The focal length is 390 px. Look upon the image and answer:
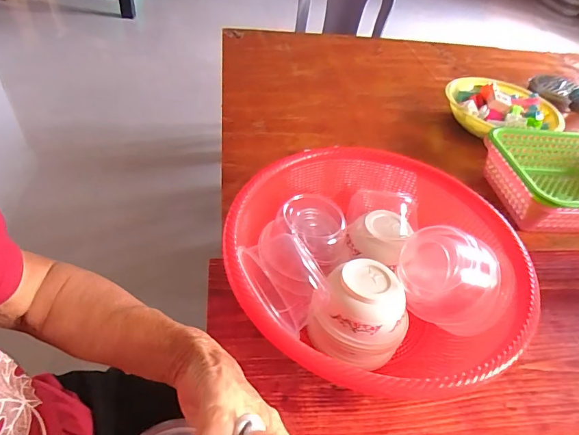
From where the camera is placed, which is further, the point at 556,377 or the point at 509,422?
the point at 556,377

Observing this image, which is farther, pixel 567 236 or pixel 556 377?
pixel 567 236

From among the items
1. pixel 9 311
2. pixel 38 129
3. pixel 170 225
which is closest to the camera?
pixel 9 311

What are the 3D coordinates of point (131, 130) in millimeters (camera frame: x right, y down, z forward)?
(-705, -387, 1747)

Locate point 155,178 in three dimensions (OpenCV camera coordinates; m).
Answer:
(-0.506, -0.146, 1.478)

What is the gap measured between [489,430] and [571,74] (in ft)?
4.42

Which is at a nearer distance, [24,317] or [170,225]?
[24,317]

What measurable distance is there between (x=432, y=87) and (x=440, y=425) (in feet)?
2.90

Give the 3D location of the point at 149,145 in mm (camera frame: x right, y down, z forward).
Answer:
(-574, -296, 1604)

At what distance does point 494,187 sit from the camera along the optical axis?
0.74m

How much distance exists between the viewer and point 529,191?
0.63m

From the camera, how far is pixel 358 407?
429 millimetres

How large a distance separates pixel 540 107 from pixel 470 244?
60.7cm

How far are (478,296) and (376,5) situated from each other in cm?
138.7

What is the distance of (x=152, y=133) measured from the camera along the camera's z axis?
5.672 ft

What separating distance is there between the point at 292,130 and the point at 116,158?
1.08 meters

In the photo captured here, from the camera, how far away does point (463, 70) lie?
3.891ft

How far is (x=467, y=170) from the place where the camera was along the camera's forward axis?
2.616 ft

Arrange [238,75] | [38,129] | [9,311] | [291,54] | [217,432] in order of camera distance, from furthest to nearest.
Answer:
1. [38,129]
2. [291,54]
3. [238,75]
4. [9,311]
5. [217,432]

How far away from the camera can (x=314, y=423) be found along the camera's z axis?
0.41m

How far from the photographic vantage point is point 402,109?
95.5 centimetres

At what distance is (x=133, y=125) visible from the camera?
176.7 centimetres

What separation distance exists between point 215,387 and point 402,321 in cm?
25.5
